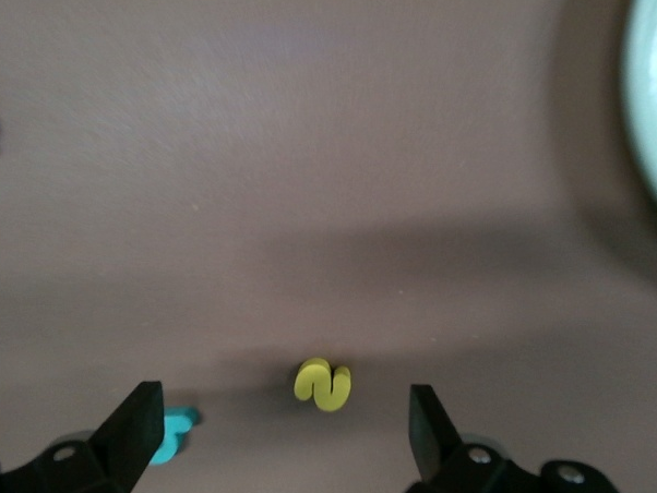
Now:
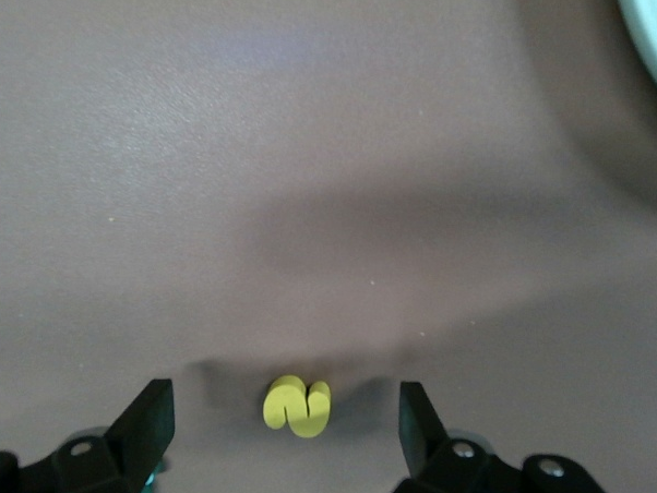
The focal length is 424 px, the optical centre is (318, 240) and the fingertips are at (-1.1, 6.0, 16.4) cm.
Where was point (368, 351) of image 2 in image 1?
[386, 346]
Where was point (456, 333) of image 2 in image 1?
[462, 343]
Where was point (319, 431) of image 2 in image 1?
[338, 407]
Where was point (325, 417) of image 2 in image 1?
[345, 396]
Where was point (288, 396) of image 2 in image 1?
[317, 374]
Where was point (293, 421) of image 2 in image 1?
[317, 396]
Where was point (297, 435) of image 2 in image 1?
[319, 408]
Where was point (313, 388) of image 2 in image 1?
[338, 371]
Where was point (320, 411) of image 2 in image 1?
[341, 390]
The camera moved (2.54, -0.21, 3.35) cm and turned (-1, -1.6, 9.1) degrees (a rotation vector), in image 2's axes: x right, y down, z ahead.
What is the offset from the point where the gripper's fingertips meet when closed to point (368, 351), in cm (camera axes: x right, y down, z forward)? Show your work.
Same point in image 1: (386, 346)
Lens distortion: small
Without the rotation = (386, 346) rotated by (1, 1.6, -9.1) degrees = (413, 326)
Shift in x = 413 - 368 = 45 px
Pixels from centre = 413 - 318 = 95 px
Depth = (focal length · move right - pixels from centre · move ahead) / shift = (424 · 2.54 - 95 · 3.35) / 45 = (1076.96 - 318.25) / 45 = 758.71 / 45 = 16.9 cm
Right of the camera = (x - centre x) · depth / focal length = (368 - 318) · 16.9 / 424 = 2.0 cm
Down from the camera = (y - centre y) · depth / focal length = (351 - 240) · 16.9 / 424 = 4.4 cm
From the fingertips = (right, down, depth) - fingertips = (2.0, 4.4, 16.9) - (-1.1, 6.0, 16.4) = (3.1, -1.6, 0.5) cm
Between the fingers? maybe
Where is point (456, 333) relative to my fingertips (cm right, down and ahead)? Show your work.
Same point in image 1: (462, 343)
Lens distortion: small
Without the rotation = (462, 343) rotated by (1, 1.6, -9.1) degrees = (489, 311)
Shift in x = 489 - 456 = 33 px
Pixels from centre = 489 - 318 = 171 px
Depth = (focal length · move right - pixels from centre · move ahead) / shift = (424 · 2.54 - 171 · 3.35) / 33 = (1076.96 - 572.85) / 33 = 504.11 / 33 = 15.3 cm
Right of the camera = (x - centre x) · depth / focal length = (456 - 318) · 15.3 / 424 = 5.0 cm
Down from the camera = (y - centre y) · depth / focal length = (333 - 240) · 15.3 / 424 = 3.4 cm
From the fingertips = (right, down, depth) - fingertips = (5.0, 3.4, 15.3) - (-1.1, 6.0, 16.4) = (6.1, -2.6, -1.1) cm
Between the fingers? no
